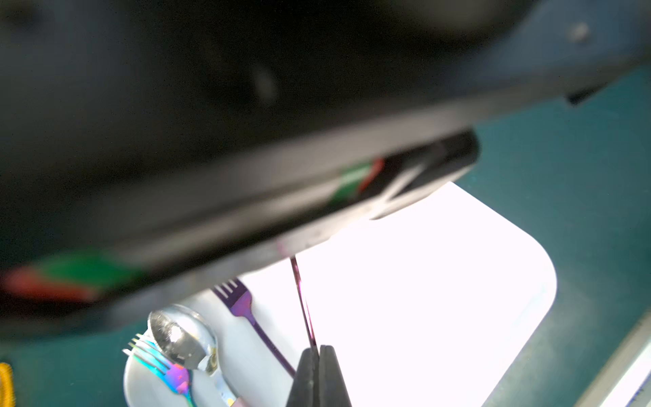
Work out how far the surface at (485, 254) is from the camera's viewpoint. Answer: About 178 mm.
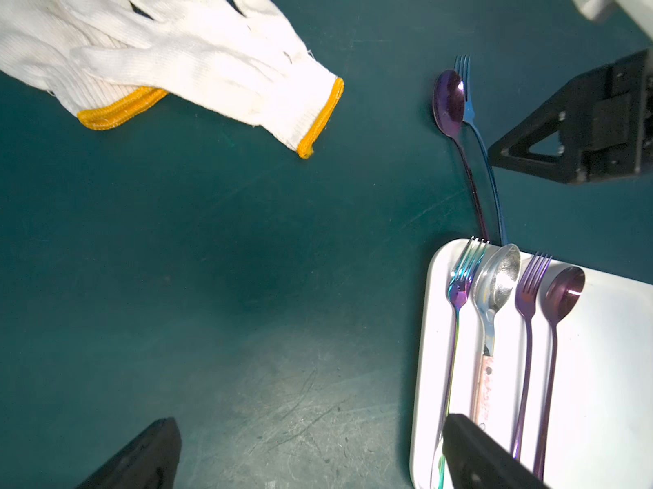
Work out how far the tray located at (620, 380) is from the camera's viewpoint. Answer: About 301 mm.
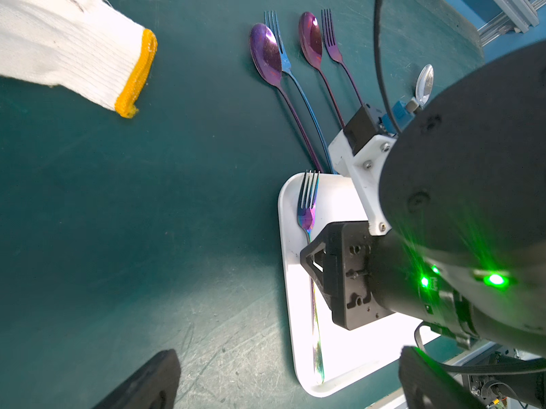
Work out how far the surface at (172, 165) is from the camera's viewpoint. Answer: About 208 mm.
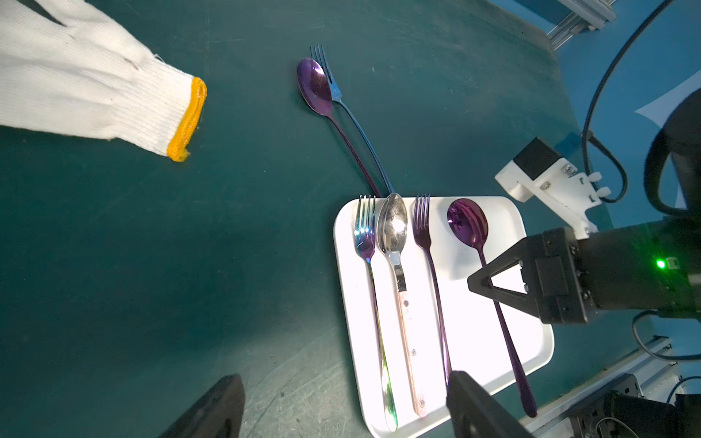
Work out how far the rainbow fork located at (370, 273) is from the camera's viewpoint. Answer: About 248 mm.
